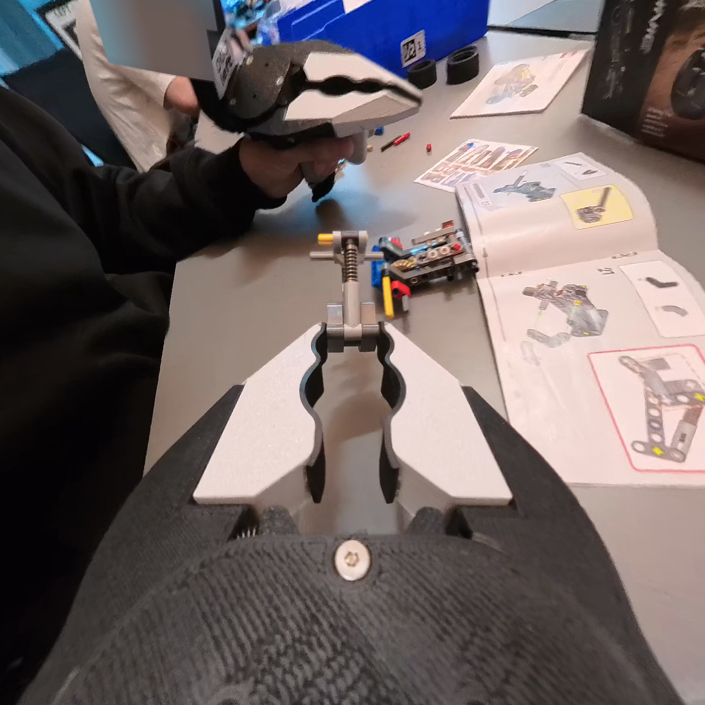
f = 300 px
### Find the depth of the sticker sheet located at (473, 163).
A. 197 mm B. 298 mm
B

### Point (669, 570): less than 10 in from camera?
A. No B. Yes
B

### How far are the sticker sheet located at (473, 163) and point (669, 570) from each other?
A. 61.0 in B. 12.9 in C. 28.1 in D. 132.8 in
B

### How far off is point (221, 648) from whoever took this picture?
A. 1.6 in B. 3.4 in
A

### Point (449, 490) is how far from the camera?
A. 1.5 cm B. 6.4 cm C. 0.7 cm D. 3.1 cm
B

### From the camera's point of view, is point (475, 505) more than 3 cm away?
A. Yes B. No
A

